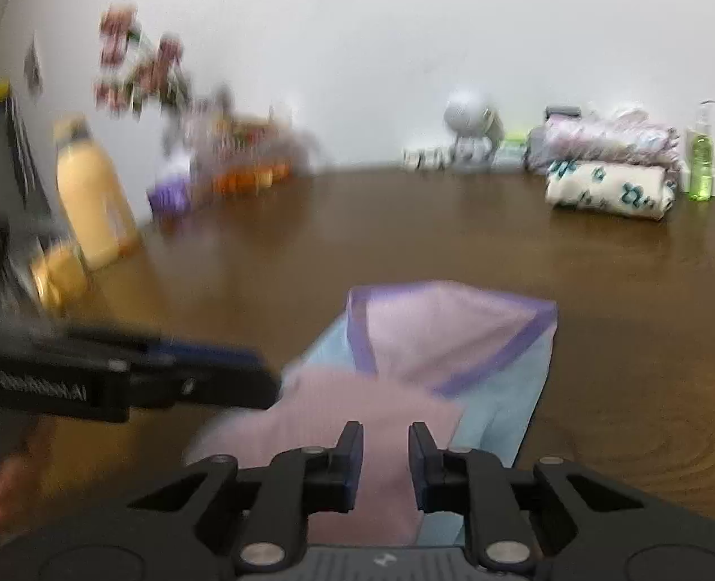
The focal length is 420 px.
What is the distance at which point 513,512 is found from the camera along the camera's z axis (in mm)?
64

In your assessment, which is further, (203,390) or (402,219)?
(402,219)

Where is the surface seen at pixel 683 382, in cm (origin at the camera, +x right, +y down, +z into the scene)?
(19.5, 5.0, 19.5)

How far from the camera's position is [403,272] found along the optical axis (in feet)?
1.279

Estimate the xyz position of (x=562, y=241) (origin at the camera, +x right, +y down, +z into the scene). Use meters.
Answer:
(0.198, -0.052, 0.378)

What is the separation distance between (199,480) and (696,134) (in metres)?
0.606

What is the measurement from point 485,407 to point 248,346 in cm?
20.3

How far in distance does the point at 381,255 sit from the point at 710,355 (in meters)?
0.318

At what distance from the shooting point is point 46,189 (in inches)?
93.71

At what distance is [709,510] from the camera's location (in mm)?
125

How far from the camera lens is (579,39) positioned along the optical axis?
50.3 centimetres

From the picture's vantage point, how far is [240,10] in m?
0.821

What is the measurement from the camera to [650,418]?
183 millimetres

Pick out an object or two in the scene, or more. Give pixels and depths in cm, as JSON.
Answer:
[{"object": "green bottle", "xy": [700, 160], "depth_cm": 39.3}, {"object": "garment", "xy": [444, 332], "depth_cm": 28.7}, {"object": "yellow bottle", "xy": [93, 202], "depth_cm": 74.2}]

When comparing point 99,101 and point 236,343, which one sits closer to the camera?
point 236,343

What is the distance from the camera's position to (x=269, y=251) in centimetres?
52.7

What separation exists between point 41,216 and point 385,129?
2.752m

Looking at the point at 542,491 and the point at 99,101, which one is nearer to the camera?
the point at 542,491
